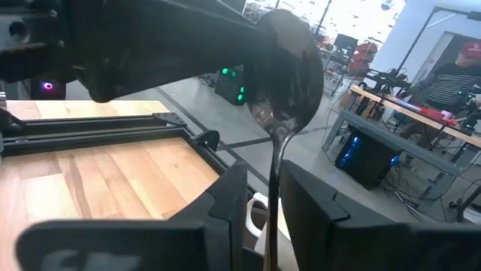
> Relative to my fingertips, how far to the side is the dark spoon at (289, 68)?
Estimate: 1.2 cm to the right.
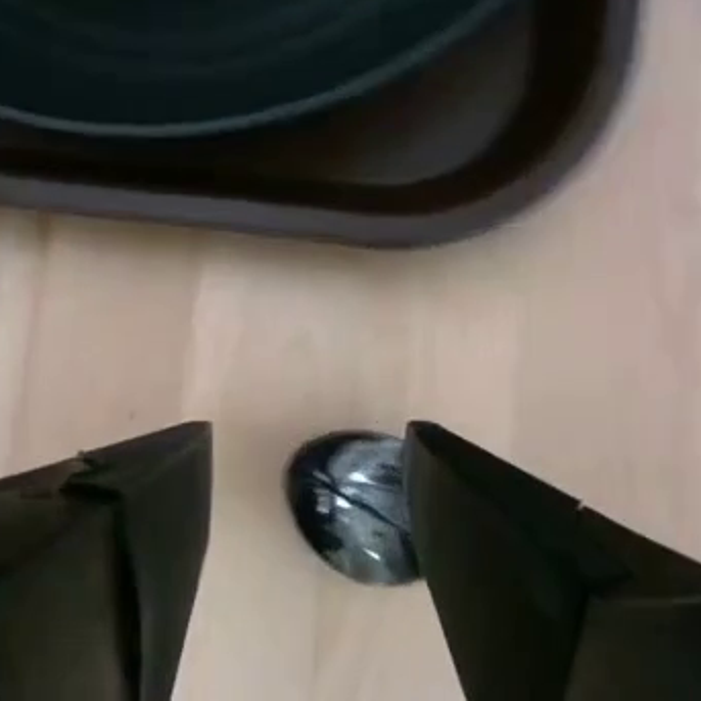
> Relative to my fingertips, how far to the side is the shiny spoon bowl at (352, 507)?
Estimate: 1.4 cm to the right.
